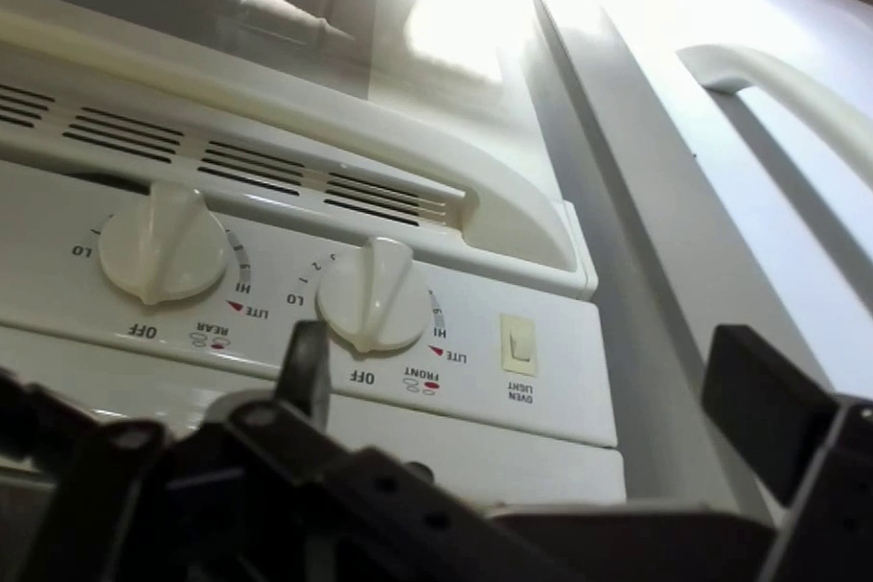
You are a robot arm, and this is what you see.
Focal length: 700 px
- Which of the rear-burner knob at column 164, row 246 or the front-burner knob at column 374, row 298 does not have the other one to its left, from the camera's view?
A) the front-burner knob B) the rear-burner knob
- B
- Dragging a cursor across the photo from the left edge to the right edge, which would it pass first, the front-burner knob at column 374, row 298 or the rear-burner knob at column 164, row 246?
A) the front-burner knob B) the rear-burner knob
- B
